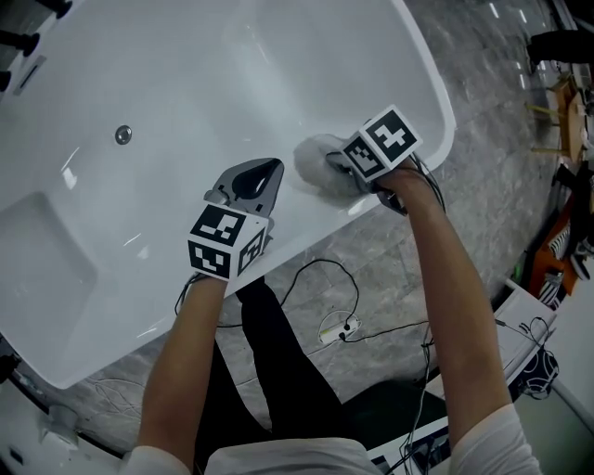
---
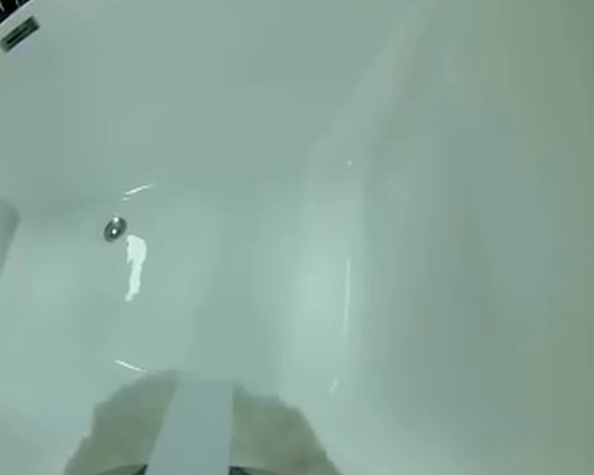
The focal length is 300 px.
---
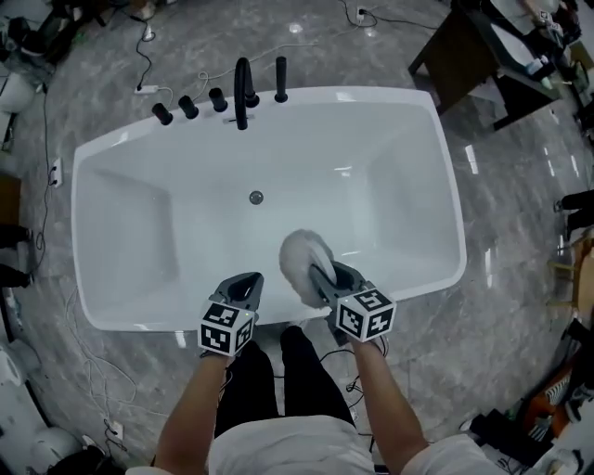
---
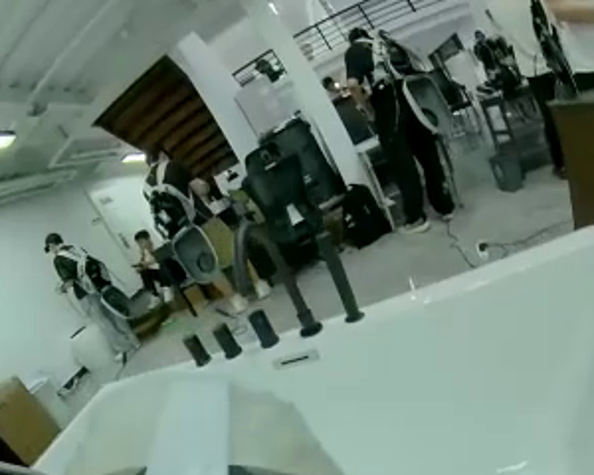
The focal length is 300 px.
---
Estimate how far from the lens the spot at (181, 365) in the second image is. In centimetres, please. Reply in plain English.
The z-distance from the camera to the spot at (181, 365) in the second image is 46.4 cm.
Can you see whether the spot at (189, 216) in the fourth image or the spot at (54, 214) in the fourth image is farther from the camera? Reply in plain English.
From the camera's viewpoint, the farther of the spot at (189, 216) in the fourth image and the spot at (54, 214) in the fourth image is the spot at (54, 214) in the fourth image.
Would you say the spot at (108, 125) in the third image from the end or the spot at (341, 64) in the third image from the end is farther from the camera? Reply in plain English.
Between the spot at (108, 125) in the third image from the end and the spot at (341, 64) in the third image from the end, the one lying at greater depth is the spot at (108, 125) in the third image from the end.
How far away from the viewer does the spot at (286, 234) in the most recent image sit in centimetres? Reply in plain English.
In camera coordinates, the spot at (286, 234) in the most recent image has a depth of 254.8 cm.
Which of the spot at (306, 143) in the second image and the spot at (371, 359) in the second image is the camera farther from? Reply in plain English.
As for the spot at (306, 143) in the second image and the spot at (371, 359) in the second image, the farther away is the spot at (306, 143) in the second image.
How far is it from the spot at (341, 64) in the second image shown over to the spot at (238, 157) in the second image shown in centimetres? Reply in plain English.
distance from the spot at (341, 64) in the second image shown to the spot at (238, 157) in the second image shown is roughly 25.3 cm
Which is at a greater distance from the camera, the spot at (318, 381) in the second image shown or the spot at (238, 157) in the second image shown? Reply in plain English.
Of the pair the spot at (318, 381) in the second image shown and the spot at (238, 157) in the second image shown, the one farther out is the spot at (238, 157) in the second image shown.
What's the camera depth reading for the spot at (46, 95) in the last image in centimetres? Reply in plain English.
The picture puts the spot at (46, 95) in the last image at a depth of 226.6 cm.
